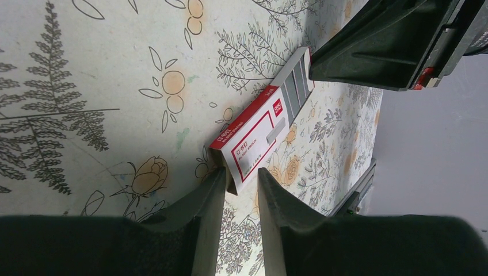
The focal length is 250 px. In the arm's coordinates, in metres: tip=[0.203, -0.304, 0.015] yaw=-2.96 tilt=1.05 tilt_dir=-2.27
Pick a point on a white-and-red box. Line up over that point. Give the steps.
White-and-red box: pixel (244, 145)
Where the gripper would land: (241, 171)
Gap right in the image ~ 0.002 m
Gap up in the image ~ 0.017 m
Image right, in the arm's axes = (cos(yaw), sin(yaw)) = (cos(-2.96), sin(-2.96)) = (-0.984, -0.181)
Image up, in the arm's axes = (-sin(yaw), cos(yaw)) = (0.181, -0.984)
Move = gap right * image right + gap up * image up = 0.002 * (-0.984, -0.181) + 0.017 * (0.181, -0.984) = (0.001, -0.017) m
Goal = tip + move = (0.203, -0.304) + (0.001, -0.017) = (0.204, -0.321) m
Length of the move = sqrt(0.001**2 + (-0.017)**2) = 0.017 m
Lined up to begin with (within 0.02 m)? 0.017 < 0.02, so yes
